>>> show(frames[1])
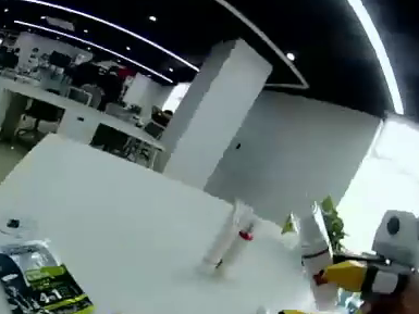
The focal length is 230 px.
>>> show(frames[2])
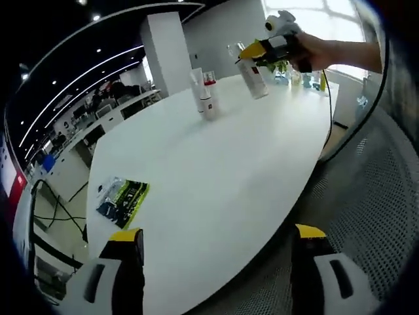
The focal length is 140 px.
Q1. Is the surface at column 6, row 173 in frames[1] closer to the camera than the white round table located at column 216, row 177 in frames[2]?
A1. No

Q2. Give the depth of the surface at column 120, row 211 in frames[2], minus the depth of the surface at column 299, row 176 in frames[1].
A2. -270 cm

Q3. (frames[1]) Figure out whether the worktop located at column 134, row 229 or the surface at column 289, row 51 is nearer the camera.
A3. The worktop located at column 134, row 229

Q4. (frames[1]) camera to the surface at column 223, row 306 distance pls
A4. 40 cm

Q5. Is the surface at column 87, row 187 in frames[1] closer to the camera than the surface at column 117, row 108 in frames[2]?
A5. Yes

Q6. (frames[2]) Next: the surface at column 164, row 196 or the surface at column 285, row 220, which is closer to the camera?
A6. The surface at column 285, row 220

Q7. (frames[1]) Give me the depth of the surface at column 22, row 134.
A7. 246 cm

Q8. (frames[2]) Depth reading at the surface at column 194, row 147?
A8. 35 cm

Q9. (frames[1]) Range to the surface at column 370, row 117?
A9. 250 cm

